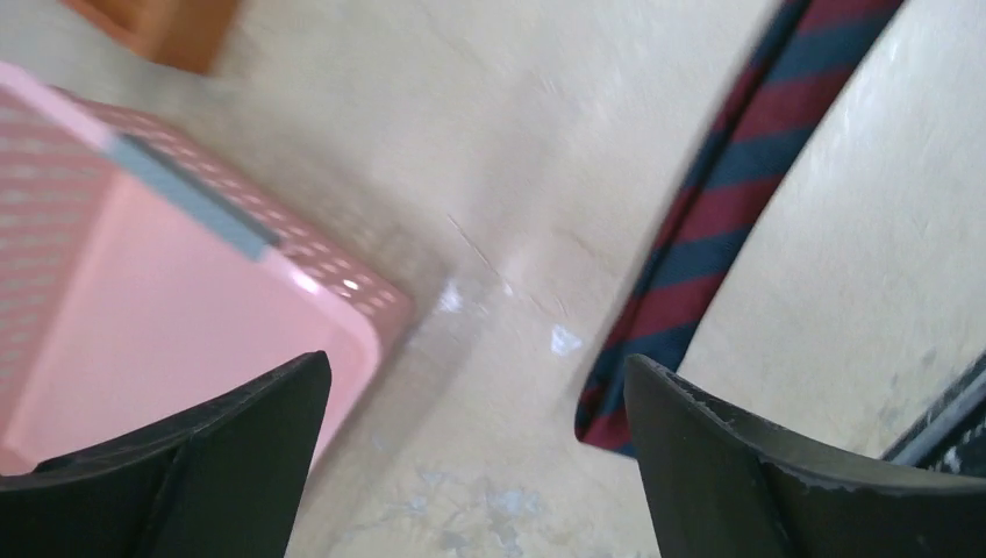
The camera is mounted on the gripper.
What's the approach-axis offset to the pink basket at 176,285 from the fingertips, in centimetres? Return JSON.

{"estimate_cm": 12.3}

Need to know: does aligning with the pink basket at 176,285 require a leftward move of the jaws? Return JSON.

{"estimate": true}

